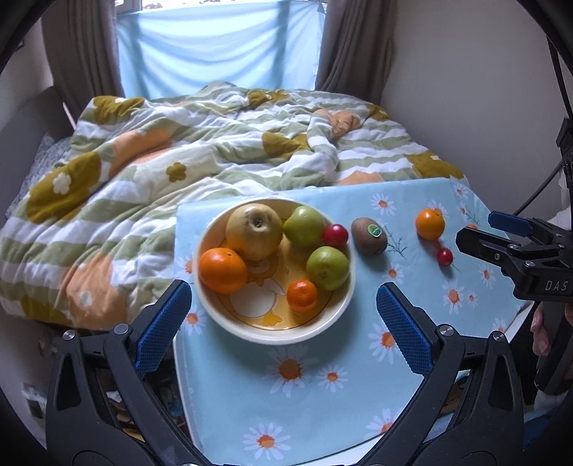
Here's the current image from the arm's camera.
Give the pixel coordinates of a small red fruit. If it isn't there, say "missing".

(336, 235)

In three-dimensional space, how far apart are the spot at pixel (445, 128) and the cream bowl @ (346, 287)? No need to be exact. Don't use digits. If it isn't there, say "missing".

one hundred nine centimetres

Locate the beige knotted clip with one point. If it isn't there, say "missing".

missing

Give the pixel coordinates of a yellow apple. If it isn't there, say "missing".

(254, 231)

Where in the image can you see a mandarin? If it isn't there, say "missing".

(303, 296)

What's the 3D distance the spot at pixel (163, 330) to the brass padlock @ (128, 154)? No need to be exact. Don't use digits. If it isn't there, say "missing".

missing

